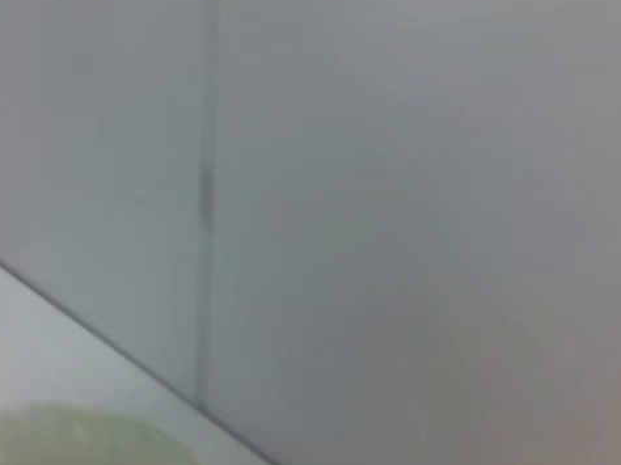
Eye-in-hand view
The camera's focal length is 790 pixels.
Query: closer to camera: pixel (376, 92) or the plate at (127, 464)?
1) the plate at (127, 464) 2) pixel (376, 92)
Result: 2)
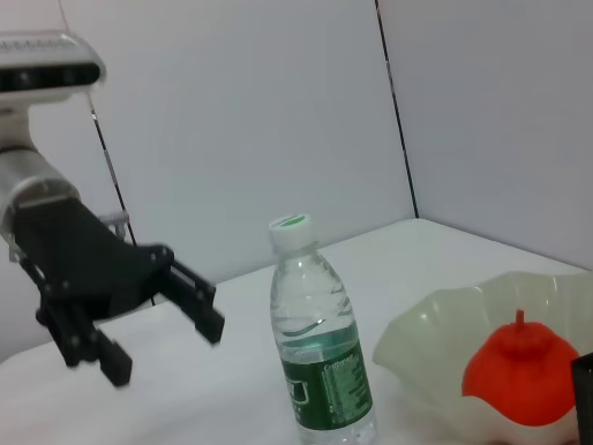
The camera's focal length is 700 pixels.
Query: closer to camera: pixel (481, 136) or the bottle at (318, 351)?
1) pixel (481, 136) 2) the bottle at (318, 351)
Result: 2)
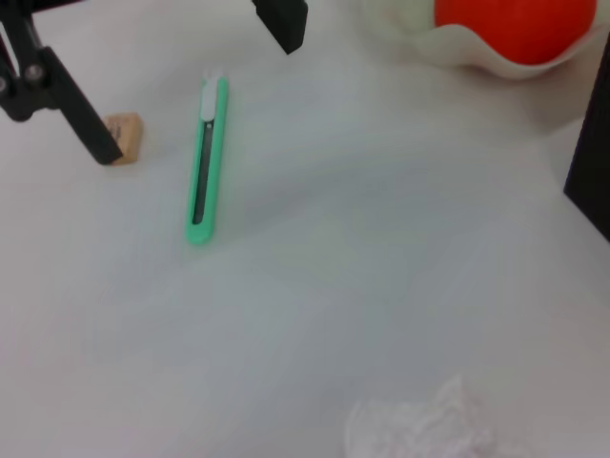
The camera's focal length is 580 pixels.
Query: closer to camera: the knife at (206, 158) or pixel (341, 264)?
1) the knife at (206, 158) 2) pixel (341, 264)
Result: 2)
